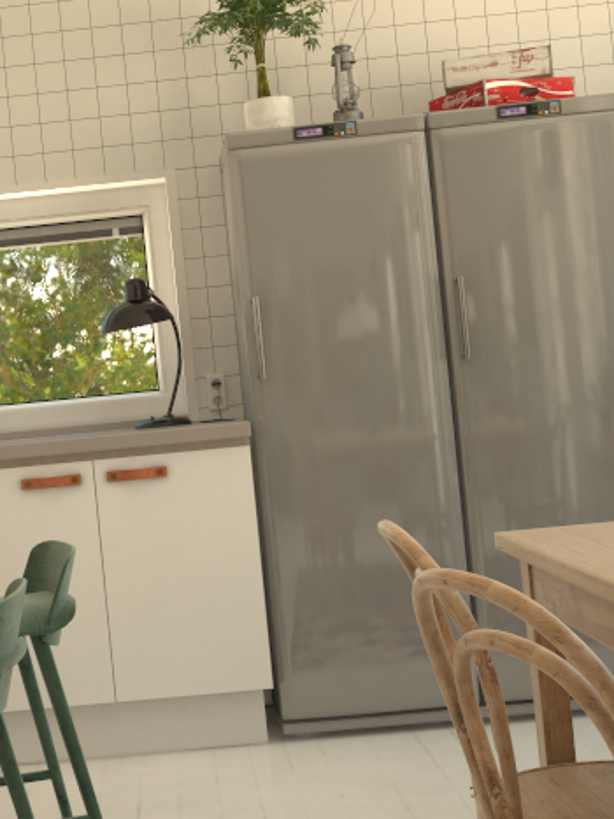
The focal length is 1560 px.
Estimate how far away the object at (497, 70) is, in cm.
466.7
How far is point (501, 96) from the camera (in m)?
4.622
